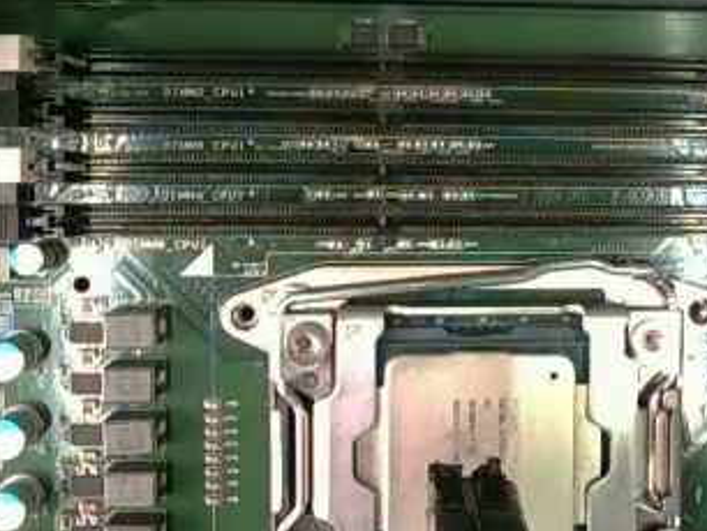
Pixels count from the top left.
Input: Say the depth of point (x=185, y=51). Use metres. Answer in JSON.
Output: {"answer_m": 0.18}
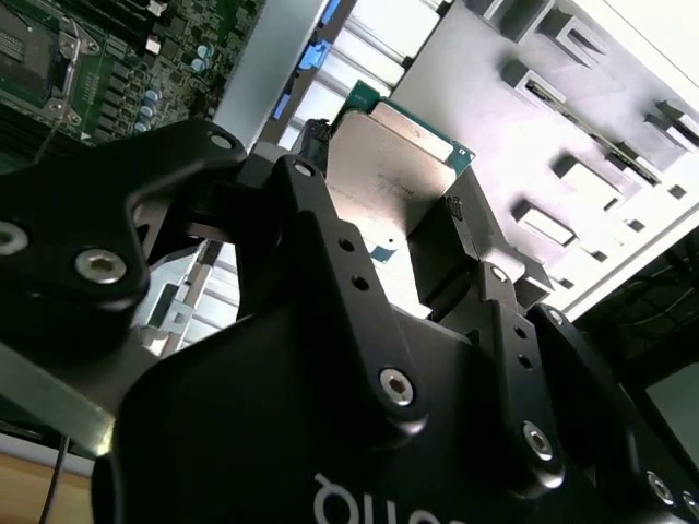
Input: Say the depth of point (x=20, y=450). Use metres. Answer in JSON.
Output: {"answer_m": 0.90}
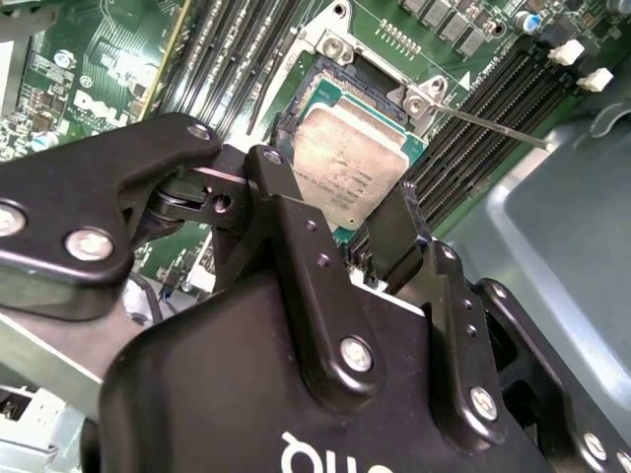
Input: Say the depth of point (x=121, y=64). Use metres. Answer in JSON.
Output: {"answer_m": 0.18}
